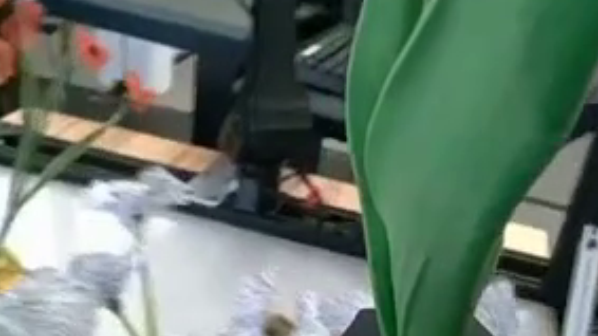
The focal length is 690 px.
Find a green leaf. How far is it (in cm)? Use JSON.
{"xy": [482, 96], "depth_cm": 7.0}
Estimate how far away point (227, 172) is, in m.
0.859
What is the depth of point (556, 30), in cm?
6.5
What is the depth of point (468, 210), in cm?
7.5
